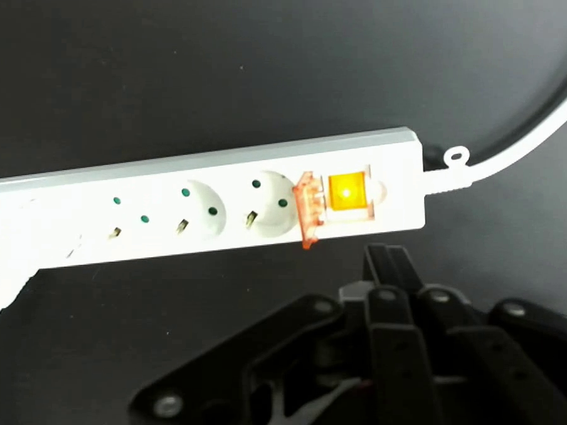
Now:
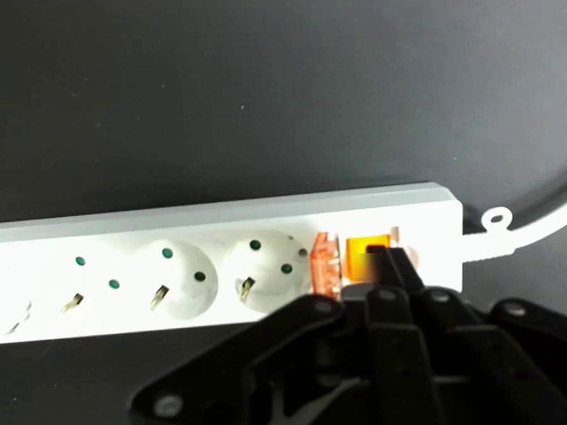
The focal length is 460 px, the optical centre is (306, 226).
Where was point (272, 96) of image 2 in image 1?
[265, 57]
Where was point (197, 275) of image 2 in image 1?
[210, 210]
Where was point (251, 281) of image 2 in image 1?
[254, 214]
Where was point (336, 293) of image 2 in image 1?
[322, 221]
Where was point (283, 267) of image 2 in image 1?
[280, 202]
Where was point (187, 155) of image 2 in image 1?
[197, 109]
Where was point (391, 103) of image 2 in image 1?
[367, 59]
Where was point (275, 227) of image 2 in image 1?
[271, 169]
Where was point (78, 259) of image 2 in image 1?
[115, 199]
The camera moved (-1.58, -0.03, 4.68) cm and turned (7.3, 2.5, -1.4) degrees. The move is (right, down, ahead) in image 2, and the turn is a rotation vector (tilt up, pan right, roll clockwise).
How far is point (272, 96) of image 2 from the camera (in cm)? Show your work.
Same point in image 1: (265, 57)
Lens distortion: small
Without the rotation = (265, 57) rotated by (-7.3, -2.5, 1.4) degrees = (250, 119)
Shift in y = 119 − 96 = 23 px
Pixels from centre = 119 − 226 = -107 px
Depth = (focal length × move down − pixels from centre × move ahead) / shift = (460 × (-0.03) − (-107) × 4.68) / 23 = (-13.8 − (-500.76)) / 23 = 486.96 / 23 = 21.2 cm
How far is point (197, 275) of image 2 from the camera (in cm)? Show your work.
Same point in image 1: (210, 210)
Lens distortion: small
Without the rotation = (210, 210) rotated by (-7.3, -2.5, 1.4) degrees = (188, 266)
Shift in x = 188 − 197 = -9 px, too small to triangulate
Depth ≈ 21.0 cm
